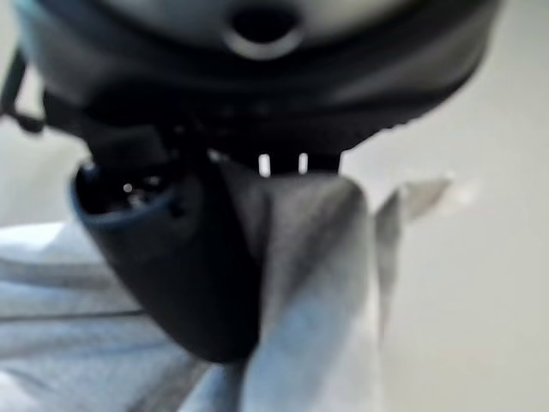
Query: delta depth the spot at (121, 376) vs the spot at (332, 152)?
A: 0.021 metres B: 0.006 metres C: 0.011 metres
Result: A
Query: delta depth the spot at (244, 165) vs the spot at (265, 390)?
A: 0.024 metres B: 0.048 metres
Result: A
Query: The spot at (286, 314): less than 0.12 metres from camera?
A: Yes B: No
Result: A
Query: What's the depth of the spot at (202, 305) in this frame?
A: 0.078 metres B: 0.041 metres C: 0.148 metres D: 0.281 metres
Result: A
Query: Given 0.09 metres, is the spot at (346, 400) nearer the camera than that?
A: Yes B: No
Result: A
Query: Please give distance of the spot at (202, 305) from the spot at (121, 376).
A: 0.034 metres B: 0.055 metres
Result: B
